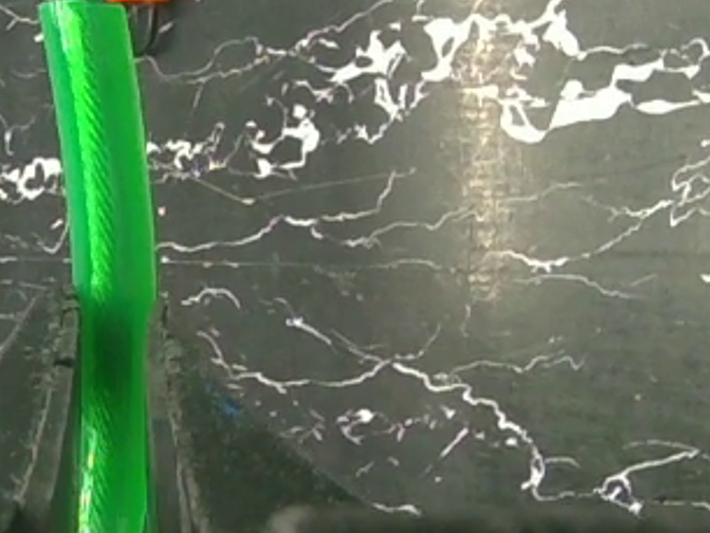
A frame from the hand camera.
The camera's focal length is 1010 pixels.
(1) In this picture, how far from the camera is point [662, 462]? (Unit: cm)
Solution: Roughly 40.9 centimeters.
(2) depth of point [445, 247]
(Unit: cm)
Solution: Its depth is about 45.6 centimeters.
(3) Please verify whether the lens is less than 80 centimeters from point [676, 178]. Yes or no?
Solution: yes
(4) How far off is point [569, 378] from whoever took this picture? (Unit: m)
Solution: Estimated at 0.428 meters.
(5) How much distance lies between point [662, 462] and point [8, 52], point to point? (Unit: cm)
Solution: About 45.2 centimeters.
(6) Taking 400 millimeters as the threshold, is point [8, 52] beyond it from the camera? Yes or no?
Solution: yes
